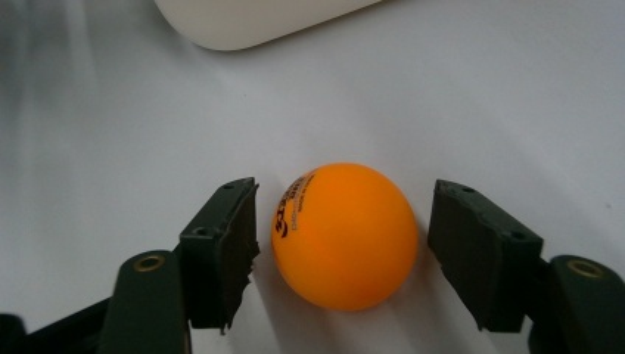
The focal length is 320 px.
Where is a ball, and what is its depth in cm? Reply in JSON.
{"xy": [345, 235], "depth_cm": 7.4}
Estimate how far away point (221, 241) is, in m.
0.064
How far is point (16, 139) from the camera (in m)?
0.143
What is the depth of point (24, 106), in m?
0.152
